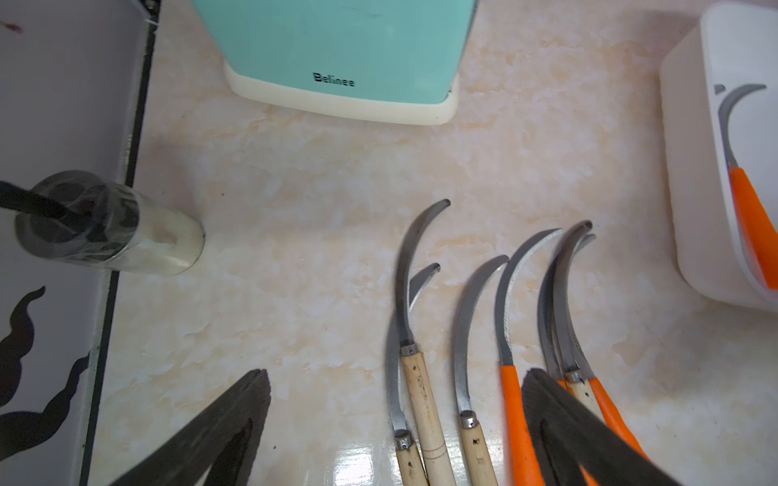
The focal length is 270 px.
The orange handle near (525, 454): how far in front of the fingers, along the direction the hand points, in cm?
7.8 centimetres
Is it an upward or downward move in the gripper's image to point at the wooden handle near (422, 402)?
down
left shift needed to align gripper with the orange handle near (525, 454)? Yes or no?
no
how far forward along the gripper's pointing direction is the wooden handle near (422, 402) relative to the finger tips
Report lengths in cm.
9.8 centimetres
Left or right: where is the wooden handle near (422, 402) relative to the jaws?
right
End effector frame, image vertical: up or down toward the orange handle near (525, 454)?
down
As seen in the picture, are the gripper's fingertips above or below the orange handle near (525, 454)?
above
